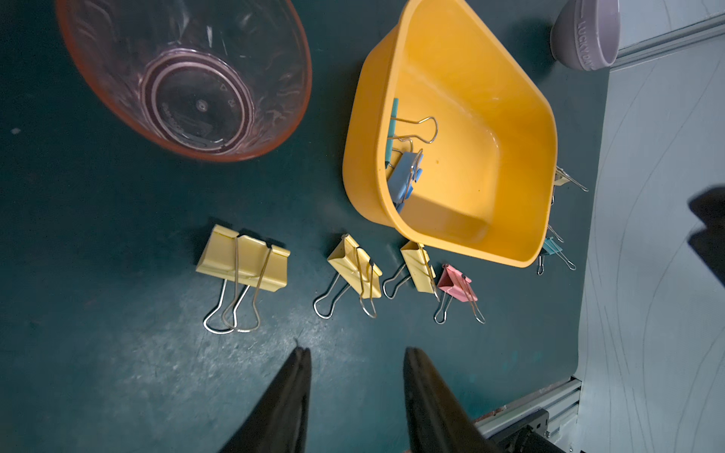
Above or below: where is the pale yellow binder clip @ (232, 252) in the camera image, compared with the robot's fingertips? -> The pale yellow binder clip @ (232, 252) appears above the robot's fingertips in the camera image.
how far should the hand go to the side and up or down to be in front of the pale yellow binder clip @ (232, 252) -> For the TCP to aim directly at the pale yellow binder clip @ (232, 252), the required in-plane correction is 7.6 centimetres left and 0.2 centimetres up.
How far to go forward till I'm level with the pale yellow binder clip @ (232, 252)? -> The axial distance from the jaws to the pale yellow binder clip @ (232, 252) is 6.6 centimetres.
